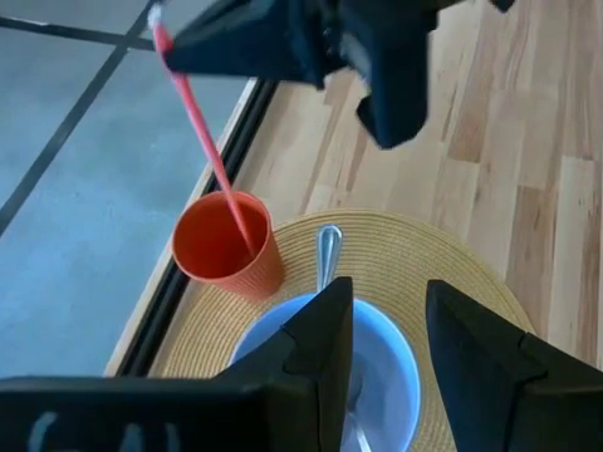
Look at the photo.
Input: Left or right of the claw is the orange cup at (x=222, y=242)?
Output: left
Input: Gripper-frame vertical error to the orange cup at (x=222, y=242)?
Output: 89 mm down
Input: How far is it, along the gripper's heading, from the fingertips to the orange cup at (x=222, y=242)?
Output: roughly 267 mm
